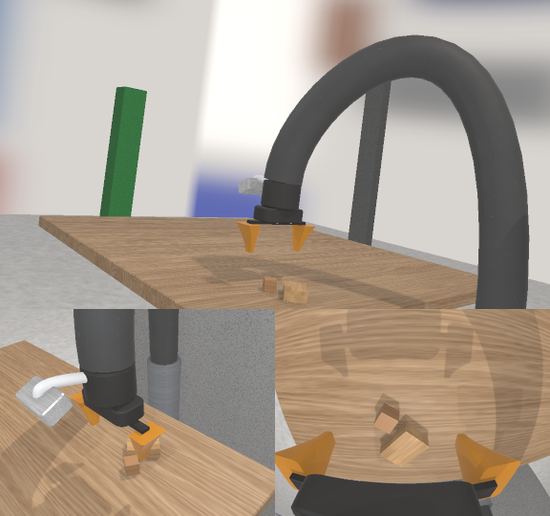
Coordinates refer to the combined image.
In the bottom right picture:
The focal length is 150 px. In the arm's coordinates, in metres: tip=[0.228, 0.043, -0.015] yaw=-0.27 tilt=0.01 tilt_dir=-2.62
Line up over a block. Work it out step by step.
Block: pixel (386, 419)
Spot straight below the gripper: (397, 404)
Gap right in the picture ≈ -0.011 m
Gap up in the picture ≈ -0.007 m
Picture right, in the arm's axes = (cos(yaw), sin(yaw)) = (cos(-0.27), sin(-0.27)) = (0.964, -0.267)
Picture up, in the arm's axes = (-sin(yaw), cos(yaw)) = (0.267, 0.964)
Move = gap right × picture right + gap up × picture up = -0.011 × (0.964, -0.267) + (-0.007) × (0.267, 0.964) = (-0.012, -0.004) m
Target = tip + move = (0.228, 0.043) + (-0.012, -0.004) = (0.216, 0.039) m
Distance to move = √((-0.012)² + (-0.004)²) = 0.013 m
Lined up already (within 0.02 m)? 0.013 < 0.02, so yes
